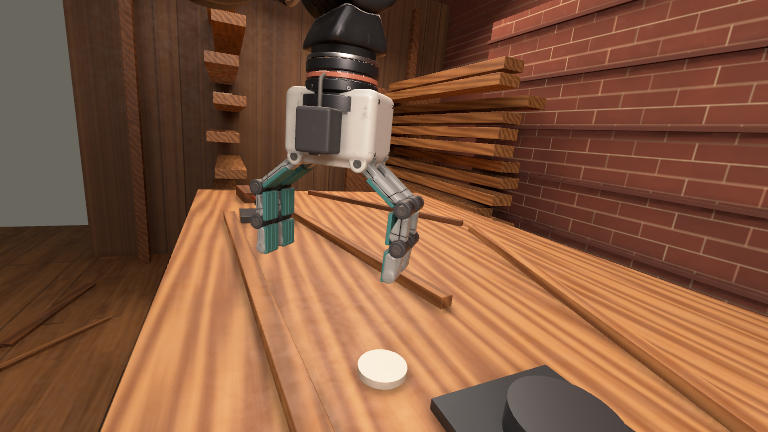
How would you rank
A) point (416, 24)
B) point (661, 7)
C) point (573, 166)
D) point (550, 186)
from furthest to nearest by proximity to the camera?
point (416, 24), point (550, 186), point (573, 166), point (661, 7)

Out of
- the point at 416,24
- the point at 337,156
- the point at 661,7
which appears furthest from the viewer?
the point at 416,24

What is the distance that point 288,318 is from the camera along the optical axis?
2.080 ft

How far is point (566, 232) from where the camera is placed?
180.9cm

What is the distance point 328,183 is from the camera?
3453 mm

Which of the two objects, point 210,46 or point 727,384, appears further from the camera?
point 210,46

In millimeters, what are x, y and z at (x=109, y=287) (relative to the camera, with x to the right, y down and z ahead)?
(-1900, 495, 2308)

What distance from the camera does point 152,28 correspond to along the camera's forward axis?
8.428 ft

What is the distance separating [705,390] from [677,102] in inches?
52.40

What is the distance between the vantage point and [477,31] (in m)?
3.17

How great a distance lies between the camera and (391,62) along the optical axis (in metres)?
3.42

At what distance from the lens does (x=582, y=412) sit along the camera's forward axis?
1.287 ft

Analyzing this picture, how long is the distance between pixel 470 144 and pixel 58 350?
2390 mm

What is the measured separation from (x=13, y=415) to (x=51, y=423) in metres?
0.17

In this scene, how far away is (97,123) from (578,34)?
3.33 m

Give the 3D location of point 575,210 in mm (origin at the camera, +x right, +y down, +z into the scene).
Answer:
(1011, -29, 1760)

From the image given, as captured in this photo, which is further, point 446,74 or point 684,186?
point 446,74

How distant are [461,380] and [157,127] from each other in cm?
313.0

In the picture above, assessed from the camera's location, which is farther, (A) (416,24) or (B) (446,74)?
(A) (416,24)

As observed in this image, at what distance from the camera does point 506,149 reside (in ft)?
5.84

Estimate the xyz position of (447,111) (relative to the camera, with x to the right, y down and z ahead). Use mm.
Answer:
(461, -758, 2420)

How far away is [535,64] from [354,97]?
82.50 inches

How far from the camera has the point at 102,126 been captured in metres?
2.58
